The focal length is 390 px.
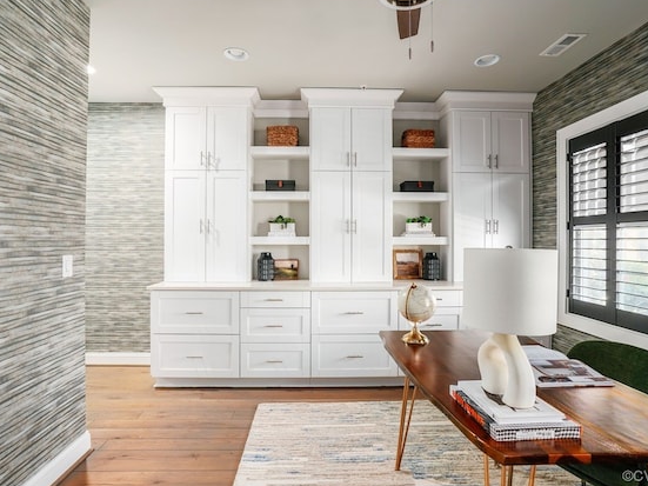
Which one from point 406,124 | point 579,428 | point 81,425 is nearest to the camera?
point 579,428

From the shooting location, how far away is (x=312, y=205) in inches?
140

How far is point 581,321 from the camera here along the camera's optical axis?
3022mm

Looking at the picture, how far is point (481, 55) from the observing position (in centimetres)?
290

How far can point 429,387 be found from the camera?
1406mm

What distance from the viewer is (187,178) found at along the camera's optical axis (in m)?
3.52

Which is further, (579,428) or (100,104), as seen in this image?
(100,104)

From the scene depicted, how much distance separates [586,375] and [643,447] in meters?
0.54

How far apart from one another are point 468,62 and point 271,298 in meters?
2.45

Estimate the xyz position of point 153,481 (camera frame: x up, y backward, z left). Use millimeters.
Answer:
(-1260, -2063, 900)

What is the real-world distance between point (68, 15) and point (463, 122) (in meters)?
3.13

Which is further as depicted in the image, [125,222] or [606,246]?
[125,222]

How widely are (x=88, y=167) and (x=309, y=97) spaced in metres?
2.29

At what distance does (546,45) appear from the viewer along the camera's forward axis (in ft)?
9.00

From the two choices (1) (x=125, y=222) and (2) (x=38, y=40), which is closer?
(2) (x=38, y=40)

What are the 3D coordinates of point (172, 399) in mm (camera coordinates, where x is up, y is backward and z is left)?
(-1245, -3108, 1209)

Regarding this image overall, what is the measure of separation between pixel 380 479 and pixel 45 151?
2.39 m

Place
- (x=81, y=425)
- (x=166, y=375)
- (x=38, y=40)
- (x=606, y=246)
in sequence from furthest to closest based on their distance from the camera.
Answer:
(x=166, y=375) > (x=606, y=246) > (x=81, y=425) > (x=38, y=40)

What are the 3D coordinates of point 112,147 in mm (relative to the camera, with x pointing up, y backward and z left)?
(946, -3849, 2102)

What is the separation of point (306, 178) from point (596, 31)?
2498 mm

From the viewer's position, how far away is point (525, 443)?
1.04m

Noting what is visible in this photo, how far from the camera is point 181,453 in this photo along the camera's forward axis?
2329mm

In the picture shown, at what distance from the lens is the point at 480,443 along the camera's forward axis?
1.05 meters
